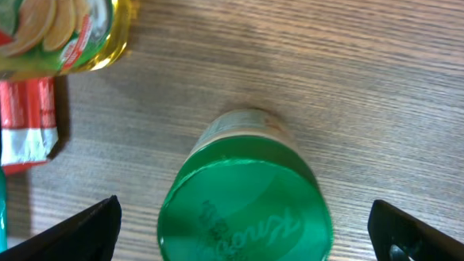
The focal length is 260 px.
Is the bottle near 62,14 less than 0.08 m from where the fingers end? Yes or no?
no
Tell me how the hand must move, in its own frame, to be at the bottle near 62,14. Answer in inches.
left: 2.9, up: 2.6, forward: 1.6
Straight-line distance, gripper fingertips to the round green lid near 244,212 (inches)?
0.2
